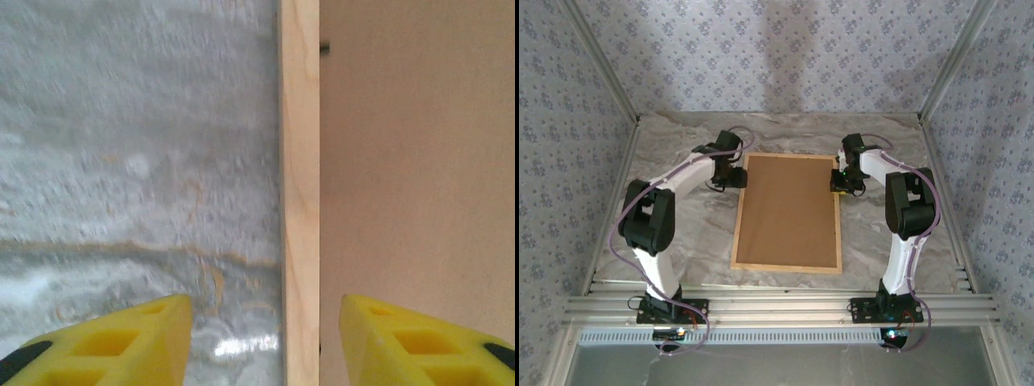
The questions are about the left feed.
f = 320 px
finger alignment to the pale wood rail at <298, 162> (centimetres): right: 1.4, up: 2.7
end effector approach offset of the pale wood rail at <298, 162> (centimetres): 5.5
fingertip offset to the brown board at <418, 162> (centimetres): right: 7.3, up: 2.0, forward: 7.4
